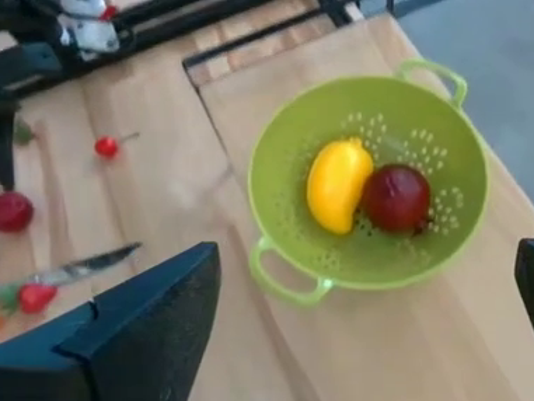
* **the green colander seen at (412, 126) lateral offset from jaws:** 45mm right
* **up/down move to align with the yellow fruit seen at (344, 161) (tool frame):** 39mm down
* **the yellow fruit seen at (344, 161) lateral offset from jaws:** 6mm left
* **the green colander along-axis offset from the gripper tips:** 235mm
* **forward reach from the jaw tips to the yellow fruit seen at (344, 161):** 211mm
